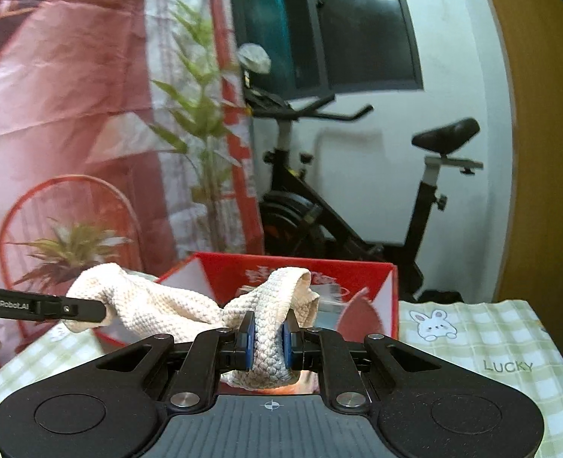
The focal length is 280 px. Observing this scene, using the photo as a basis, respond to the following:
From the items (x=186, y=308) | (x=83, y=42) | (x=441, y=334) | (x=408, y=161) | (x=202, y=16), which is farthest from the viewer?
(x=408, y=161)

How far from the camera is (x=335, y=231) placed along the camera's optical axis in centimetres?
108.4

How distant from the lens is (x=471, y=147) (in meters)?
0.921

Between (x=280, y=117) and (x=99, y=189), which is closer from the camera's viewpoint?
(x=99, y=189)

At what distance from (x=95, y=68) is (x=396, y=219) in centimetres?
125.5

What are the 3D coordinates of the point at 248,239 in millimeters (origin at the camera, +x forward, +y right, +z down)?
(1089, -127, 38)

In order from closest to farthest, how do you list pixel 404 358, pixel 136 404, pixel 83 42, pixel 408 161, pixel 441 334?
pixel 136 404 → pixel 404 358 → pixel 441 334 → pixel 83 42 → pixel 408 161

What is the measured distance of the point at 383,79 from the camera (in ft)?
3.783

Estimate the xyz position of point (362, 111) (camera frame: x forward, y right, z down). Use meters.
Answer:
(1.060, 0.336, -0.487)

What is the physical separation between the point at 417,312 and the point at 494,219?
2.222ft

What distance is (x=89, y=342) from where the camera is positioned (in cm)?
40.2

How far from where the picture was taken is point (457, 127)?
0.657 meters

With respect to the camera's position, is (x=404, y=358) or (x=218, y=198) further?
(x=218, y=198)

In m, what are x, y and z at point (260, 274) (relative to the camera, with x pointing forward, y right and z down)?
(0.409, -0.031, 0.067)

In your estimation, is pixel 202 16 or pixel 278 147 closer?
pixel 202 16

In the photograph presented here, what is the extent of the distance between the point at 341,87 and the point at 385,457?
148.4 cm

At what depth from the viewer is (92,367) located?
0.187 feet

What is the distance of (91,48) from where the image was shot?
0.500m

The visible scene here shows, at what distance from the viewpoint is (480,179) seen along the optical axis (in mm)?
933

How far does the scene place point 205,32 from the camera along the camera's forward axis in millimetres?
797

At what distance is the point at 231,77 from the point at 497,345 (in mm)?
1084

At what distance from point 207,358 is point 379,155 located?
1.238m

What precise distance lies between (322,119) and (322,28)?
0.560 meters
